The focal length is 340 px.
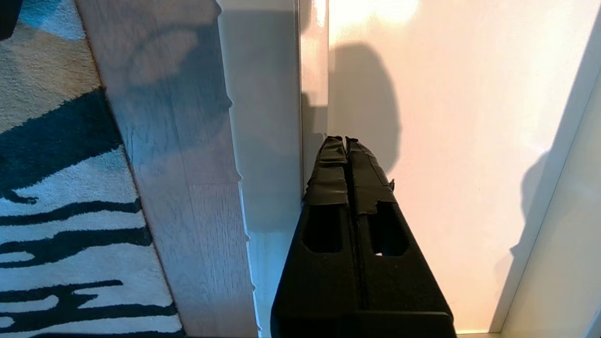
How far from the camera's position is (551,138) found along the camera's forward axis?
22.7cm

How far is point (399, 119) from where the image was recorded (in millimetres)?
211

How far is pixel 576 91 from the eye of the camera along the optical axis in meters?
0.212

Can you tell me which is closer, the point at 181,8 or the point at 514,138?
the point at 514,138

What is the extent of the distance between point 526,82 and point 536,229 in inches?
4.98

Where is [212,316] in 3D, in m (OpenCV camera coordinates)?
(-0.187, 0.314, 0.716)

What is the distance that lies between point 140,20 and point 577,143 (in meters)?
0.494

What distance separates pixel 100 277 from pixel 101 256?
54 mm

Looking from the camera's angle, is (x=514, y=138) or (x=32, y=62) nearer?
(x=514, y=138)

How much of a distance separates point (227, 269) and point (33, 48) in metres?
0.459

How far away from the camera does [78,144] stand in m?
0.510

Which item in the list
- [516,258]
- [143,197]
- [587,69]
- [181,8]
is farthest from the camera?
[143,197]

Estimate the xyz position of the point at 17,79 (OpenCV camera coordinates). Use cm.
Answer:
(-38.1, -12.0, 45.9)

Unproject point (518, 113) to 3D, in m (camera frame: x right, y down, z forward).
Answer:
(0.146, -0.038, 0.218)

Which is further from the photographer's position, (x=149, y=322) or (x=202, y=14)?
(x=149, y=322)

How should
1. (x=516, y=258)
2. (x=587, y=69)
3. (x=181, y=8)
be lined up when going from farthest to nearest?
(x=181, y=8), (x=516, y=258), (x=587, y=69)

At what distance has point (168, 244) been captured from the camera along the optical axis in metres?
0.617

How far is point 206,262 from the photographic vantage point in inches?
25.27

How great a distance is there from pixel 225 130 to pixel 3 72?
29.3 cm

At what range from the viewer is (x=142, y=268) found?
0.630m

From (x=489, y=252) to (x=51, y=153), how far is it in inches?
23.34

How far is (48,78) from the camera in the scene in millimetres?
462

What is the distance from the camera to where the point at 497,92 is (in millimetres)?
210
